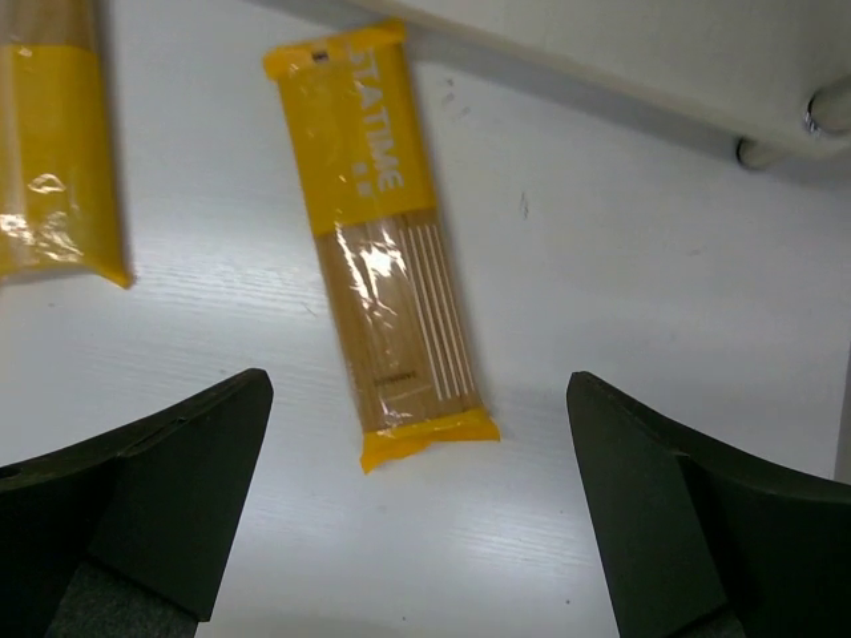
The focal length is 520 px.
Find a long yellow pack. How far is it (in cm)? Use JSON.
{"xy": [347, 96], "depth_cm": 32.7}
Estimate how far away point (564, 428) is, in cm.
35.0
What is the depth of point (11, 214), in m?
0.326
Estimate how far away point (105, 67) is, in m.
0.353
